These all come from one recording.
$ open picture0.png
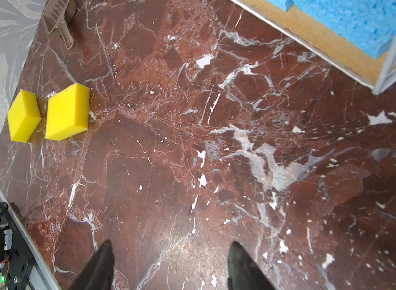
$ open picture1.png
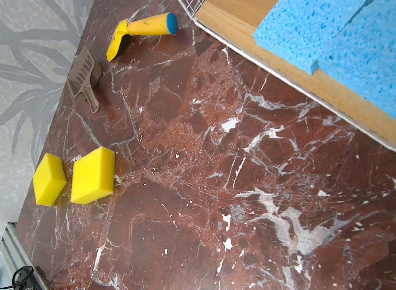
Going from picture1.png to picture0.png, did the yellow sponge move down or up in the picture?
up
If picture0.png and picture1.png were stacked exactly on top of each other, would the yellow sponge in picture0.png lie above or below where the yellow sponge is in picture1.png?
above
